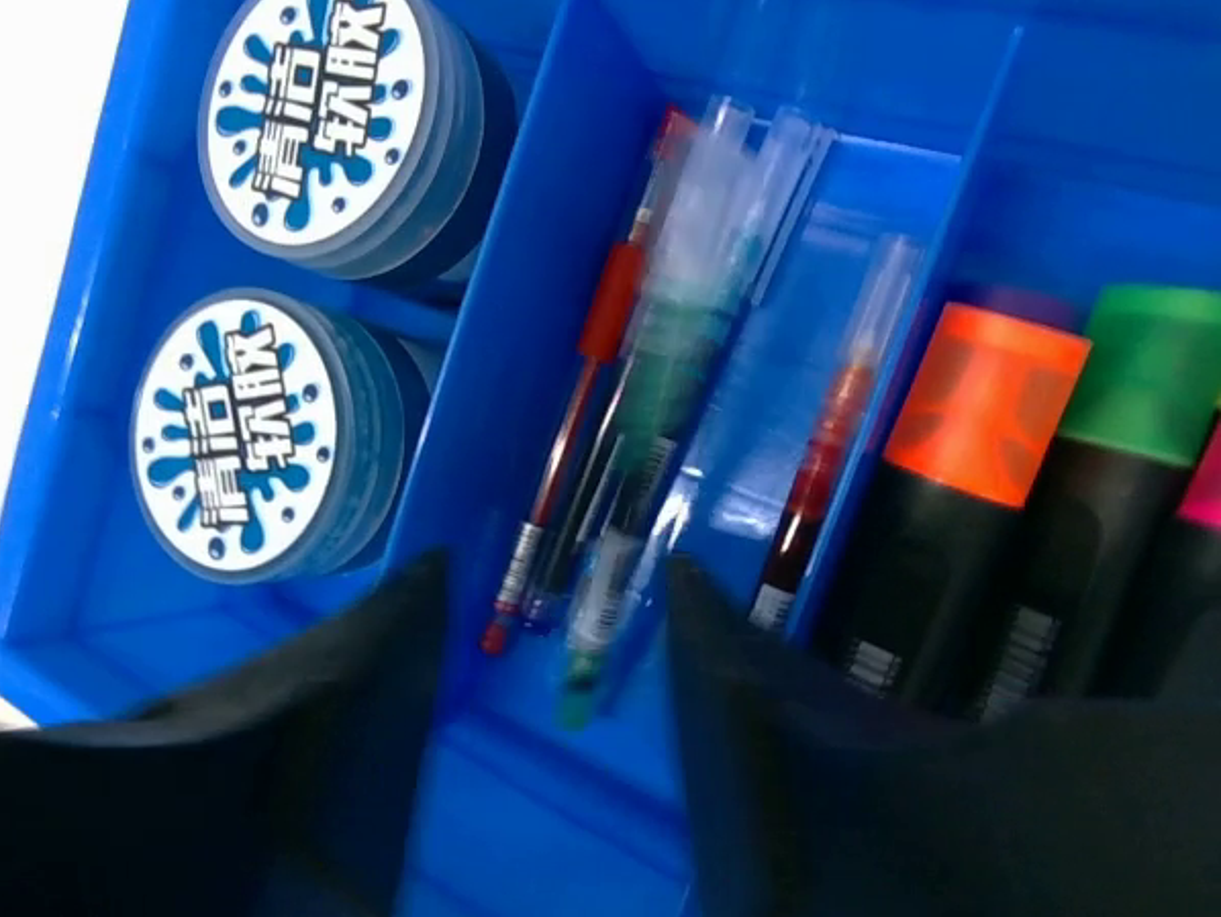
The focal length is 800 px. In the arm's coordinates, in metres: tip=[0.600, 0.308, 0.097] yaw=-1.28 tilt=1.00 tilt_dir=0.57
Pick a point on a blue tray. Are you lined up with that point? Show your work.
Blue tray: pixel (1028, 123)
Where the gripper would land if it went straight down: (660, 555)
Error right in the picture ≈ 0.083 m
Error up in the picture ≈ 0.084 m
Picture right, in the arm's axes = (cos(yaw), sin(yaw)) = (cos(-1.28), sin(-1.28)) = (0.287, -0.958)
Picture up, in the arm's axes = (-sin(yaw), cos(yaw)) = (0.958, 0.287)
Move = error right * picture right + error up * picture up = 0.083 * (0.287, -0.958) + 0.084 * (0.958, 0.287) = (0.104, -0.055) m
Goal = tip + move = (0.600, 0.308) + (0.104, -0.055) = (0.704, 0.253) m
Distance to move = sqrt(0.104^2 + (-0.055)^2) = 0.118 m
Lined up (within 0.02 m)? 0.118 >= 0.02, so no
